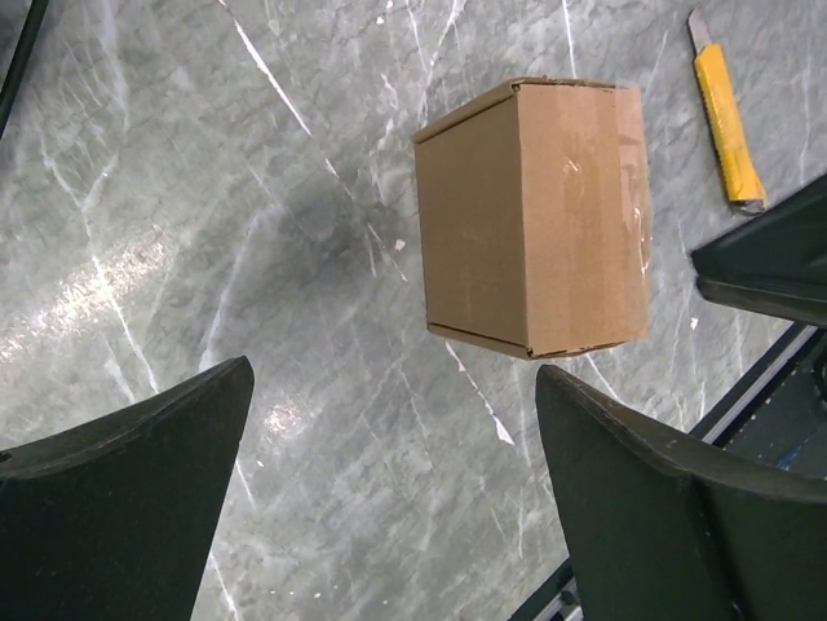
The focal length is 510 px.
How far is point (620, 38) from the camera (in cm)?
33.2
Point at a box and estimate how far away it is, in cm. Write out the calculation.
Location: (533, 175)
Edges: (525, 77), (545, 356)
Size in the image = √((545 - 525)² + (356 - 77)²) = 280 px
True size ≈ 11.0 cm
Depth = focal length × true size / size in the image = 510 × 11.0 / 280 = 20.0 cm
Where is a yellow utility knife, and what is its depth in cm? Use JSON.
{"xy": [744, 190], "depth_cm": 36.8}
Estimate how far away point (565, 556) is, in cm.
36.0
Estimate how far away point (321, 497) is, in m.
0.288
